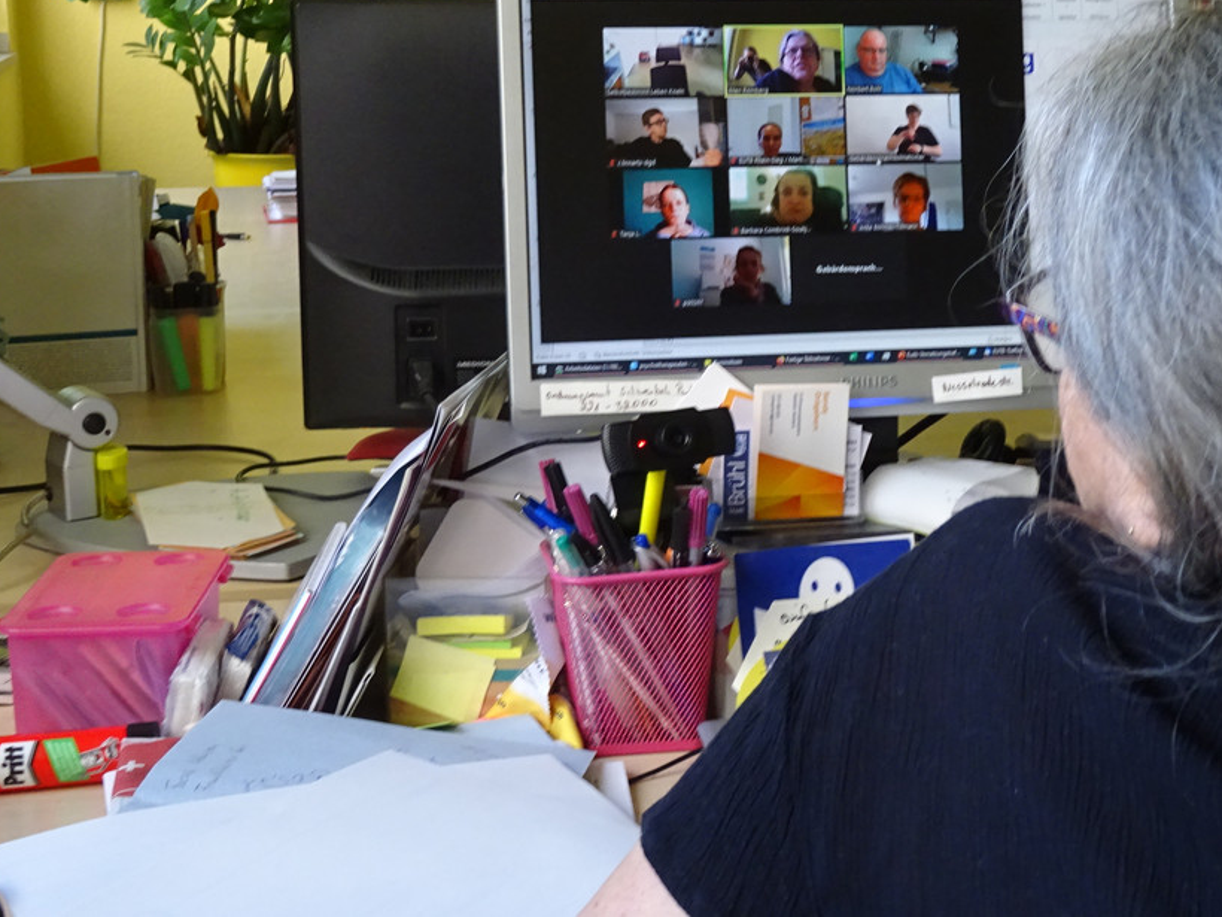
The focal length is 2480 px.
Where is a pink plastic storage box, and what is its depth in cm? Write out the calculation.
Location: (106, 634)
Opposite edges: (15, 703), (225, 553)
Span in the image = √((225 - 15)² + (703 - 553)²) = 258 px
Physical span ≈ 13.5 cm
Distance = focal length · physical span / span in the image = 2480 · 13.5 / 258 = 129.8 cm
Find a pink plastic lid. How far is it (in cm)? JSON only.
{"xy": [115, 592], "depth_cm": 133.1}
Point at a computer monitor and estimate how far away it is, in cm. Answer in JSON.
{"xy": [781, 163], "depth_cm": 144.8}
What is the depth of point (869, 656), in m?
1.039
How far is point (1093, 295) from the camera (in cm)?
102.0
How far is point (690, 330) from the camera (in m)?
1.438
